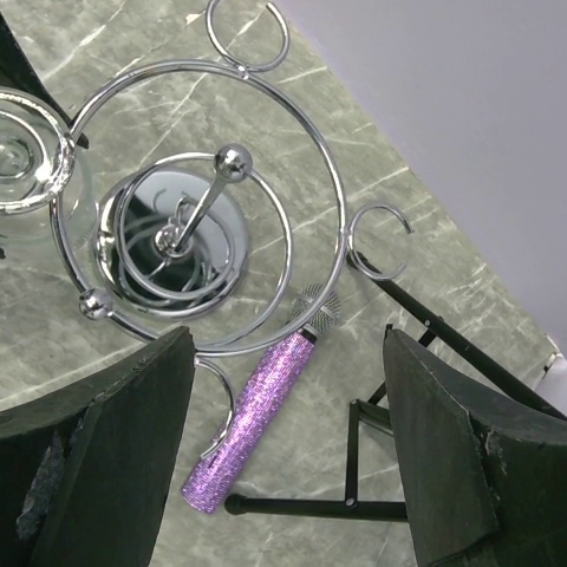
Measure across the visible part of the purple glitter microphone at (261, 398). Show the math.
Physical span: about 3.9 cm
Endpoints: (244, 388), (278, 409)
Span in pixels = sqrt((278 - 244)^2 + (409 - 388)^2) = 40 px
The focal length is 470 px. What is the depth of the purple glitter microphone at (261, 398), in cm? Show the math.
Distance from the camera = focal length * physical span / span in pixels = 470 * 3.9 / 40 = 45.8 cm
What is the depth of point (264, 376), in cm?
44.6
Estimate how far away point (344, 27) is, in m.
0.480
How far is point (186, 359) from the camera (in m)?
0.141
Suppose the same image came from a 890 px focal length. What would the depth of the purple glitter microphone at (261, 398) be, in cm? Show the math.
Distance from the camera = focal length * physical span / span in pixels = 890 * 3.9 / 40 = 86.8 cm
